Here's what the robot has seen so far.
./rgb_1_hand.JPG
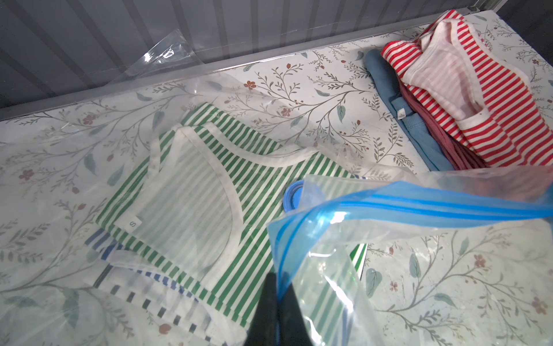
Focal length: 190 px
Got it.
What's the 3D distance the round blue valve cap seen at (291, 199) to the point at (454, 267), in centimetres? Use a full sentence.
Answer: The vector from the round blue valve cap seen at (291, 199) to the point at (454, 267) has a length of 21.8 cm.
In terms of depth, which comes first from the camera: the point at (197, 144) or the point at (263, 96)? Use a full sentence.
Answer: When the point at (197, 144) and the point at (263, 96) are compared by distance to the camera, the closer is the point at (197, 144).
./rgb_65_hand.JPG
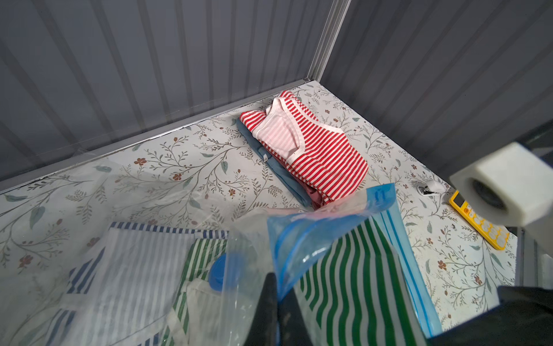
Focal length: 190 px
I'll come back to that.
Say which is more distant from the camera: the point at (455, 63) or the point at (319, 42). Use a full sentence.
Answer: Depth comparison of the point at (455, 63) and the point at (319, 42): the farther is the point at (319, 42).
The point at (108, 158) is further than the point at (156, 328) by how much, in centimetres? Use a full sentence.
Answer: With the point at (156, 328) set to zero depth, the point at (108, 158) sits at 12.3 cm.
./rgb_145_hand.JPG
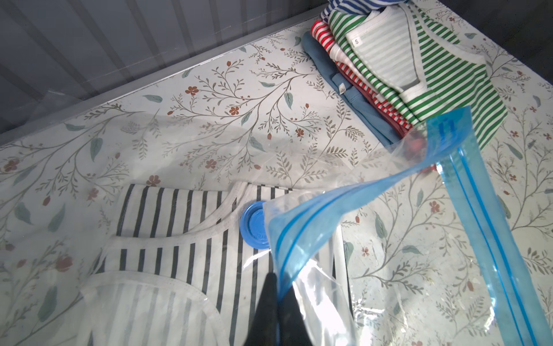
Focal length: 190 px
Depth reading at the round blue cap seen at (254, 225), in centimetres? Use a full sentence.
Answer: The camera sees the round blue cap seen at (254, 225) at a depth of 22.5 cm.
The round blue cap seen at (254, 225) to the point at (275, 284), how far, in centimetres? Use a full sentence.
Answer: The straight-line distance between the round blue cap seen at (254, 225) and the point at (275, 284) is 14.4 cm.
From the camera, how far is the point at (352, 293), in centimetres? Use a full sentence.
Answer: The camera's distance to the point at (352, 293) comes out to 22.4 cm.
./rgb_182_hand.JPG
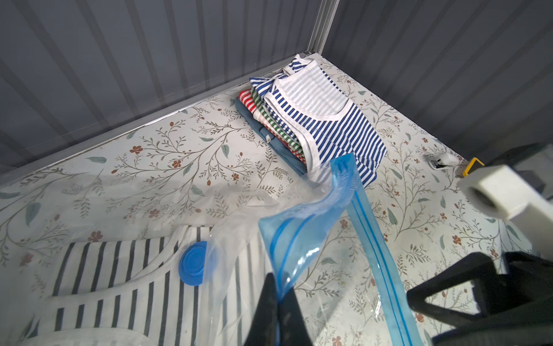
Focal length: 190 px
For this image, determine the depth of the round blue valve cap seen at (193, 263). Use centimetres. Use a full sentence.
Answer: From the lens, the round blue valve cap seen at (193, 263) is about 25.8 cm away.
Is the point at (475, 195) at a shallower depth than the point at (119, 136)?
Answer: yes
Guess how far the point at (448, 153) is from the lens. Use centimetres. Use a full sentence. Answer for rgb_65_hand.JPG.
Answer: From the lens, the point at (448, 153) is about 54.7 cm away.
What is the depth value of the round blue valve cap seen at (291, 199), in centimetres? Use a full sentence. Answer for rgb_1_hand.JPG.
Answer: Seen from the camera, the round blue valve cap seen at (291, 199) lies at a depth of 24.2 cm.
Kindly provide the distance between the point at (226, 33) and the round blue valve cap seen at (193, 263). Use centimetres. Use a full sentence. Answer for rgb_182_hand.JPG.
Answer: The segment joining the point at (226, 33) and the round blue valve cap seen at (193, 263) has a length of 43.2 cm.
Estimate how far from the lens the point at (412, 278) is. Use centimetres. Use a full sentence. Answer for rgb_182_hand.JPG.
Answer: In camera coordinates, the point at (412, 278) has a depth of 32.2 cm.
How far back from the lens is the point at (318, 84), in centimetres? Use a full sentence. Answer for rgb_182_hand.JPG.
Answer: The estimated depth of the point at (318, 84) from the camera is 42.2 cm.
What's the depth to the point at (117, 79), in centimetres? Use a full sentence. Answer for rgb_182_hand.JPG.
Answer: The point at (117, 79) is at a depth of 33.5 cm.
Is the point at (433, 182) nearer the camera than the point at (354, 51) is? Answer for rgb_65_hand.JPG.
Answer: yes
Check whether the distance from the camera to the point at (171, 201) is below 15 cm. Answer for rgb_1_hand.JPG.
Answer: no
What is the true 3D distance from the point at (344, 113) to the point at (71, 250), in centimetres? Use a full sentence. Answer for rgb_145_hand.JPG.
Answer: From the point at (344, 113) to the point at (71, 250) it is 39.2 cm.
